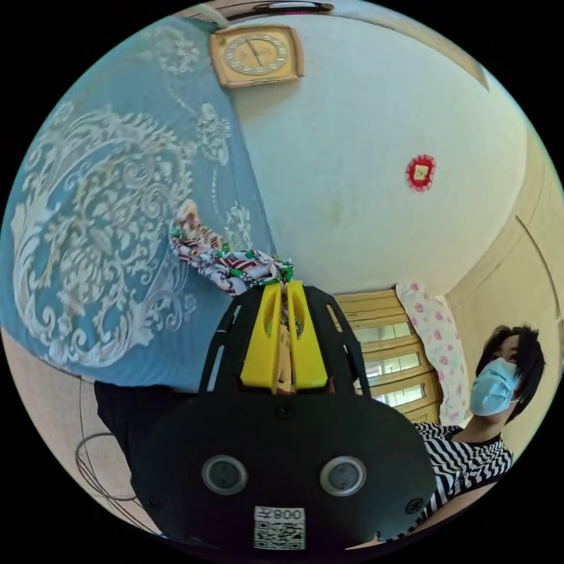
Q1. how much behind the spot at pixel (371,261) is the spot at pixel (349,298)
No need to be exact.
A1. 0.6 meters

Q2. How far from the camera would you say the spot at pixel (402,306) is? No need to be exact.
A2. 2.1 meters

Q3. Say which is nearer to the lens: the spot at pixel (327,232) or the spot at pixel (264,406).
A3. the spot at pixel (264,406)

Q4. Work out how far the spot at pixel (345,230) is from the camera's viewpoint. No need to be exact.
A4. 1.4 meters

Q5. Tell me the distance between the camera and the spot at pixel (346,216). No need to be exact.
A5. 1.3 meters

